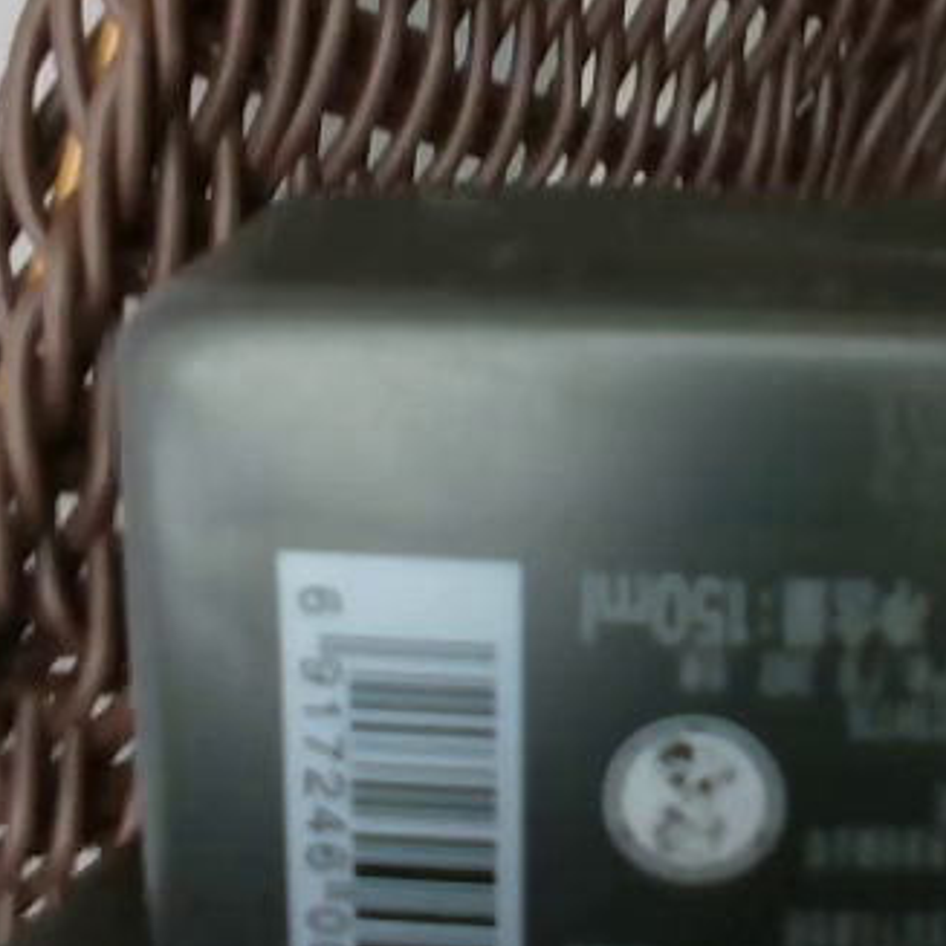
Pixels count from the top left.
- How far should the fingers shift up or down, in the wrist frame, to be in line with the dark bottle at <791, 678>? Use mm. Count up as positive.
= 34
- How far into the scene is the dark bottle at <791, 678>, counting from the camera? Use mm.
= 78
